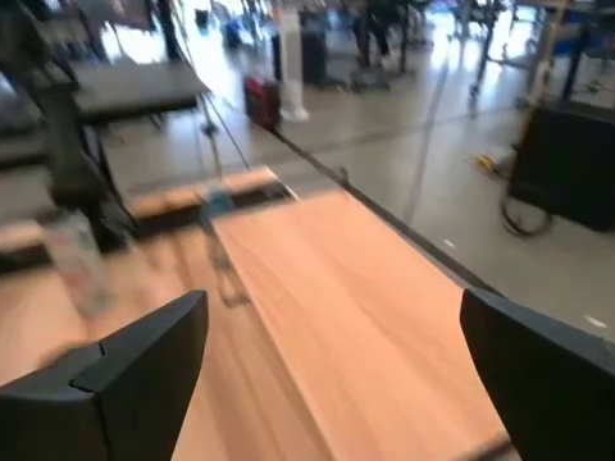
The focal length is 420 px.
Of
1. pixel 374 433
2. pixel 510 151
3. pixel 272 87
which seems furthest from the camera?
pixel 272 87

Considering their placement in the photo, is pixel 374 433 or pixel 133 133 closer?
pixel 374 433

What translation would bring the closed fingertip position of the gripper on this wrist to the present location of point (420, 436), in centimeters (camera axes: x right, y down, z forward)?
(7.1, 12.5, 18.2)

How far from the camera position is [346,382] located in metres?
0.331

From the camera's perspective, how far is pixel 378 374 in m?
0.336

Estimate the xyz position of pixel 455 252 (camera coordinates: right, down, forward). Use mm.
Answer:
(742, 113, 2111)

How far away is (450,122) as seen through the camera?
12.084ft

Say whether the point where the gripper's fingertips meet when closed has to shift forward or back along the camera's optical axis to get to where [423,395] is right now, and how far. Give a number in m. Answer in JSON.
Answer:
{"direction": "forward", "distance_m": 0.210}

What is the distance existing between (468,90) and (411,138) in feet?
4.926

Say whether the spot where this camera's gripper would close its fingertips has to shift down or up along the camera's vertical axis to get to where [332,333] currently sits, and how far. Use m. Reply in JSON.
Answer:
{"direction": "down", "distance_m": 0.073}

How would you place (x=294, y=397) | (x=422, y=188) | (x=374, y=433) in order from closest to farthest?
(x=374, y=433) < (x=294, y=397) < (x=422, y=188)

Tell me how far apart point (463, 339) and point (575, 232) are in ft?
7.533

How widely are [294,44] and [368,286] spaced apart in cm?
364.7

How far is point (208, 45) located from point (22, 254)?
506.3 cm

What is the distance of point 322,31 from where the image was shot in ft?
14.846

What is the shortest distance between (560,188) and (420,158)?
3.346 ft

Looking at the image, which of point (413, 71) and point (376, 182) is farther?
point (413, 71)

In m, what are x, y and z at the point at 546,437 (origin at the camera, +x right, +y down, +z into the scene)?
(0.044, 0.038, 0.078)

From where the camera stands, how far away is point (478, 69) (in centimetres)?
440.4

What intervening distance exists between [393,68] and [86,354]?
5.299 metres

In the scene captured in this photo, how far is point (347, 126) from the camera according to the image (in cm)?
370.0

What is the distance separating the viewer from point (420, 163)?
3036 mm

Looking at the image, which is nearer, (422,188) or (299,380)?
(299,380)

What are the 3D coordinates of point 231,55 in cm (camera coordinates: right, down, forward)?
(-92.3, -211.4, 503.6)

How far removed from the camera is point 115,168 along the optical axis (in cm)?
301.9

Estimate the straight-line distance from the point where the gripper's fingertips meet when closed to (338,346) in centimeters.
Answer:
26.8

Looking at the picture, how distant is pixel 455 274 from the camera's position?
1.969m
